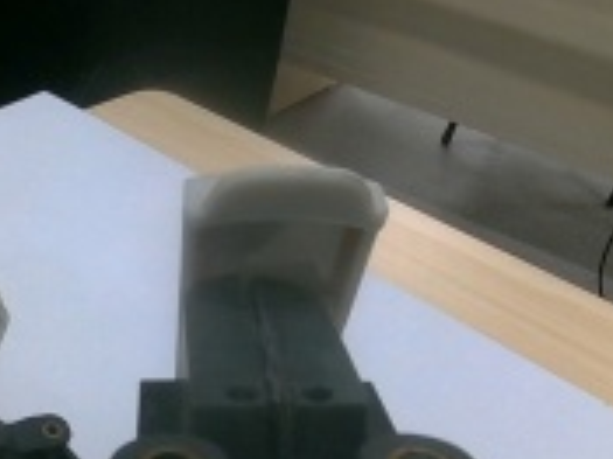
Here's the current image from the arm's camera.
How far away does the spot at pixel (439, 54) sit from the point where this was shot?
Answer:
Approximately 1.49m.
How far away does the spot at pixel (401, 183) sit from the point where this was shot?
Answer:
Approximately 1.87m.
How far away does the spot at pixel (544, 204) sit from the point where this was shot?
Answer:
Approximately 1.86m.
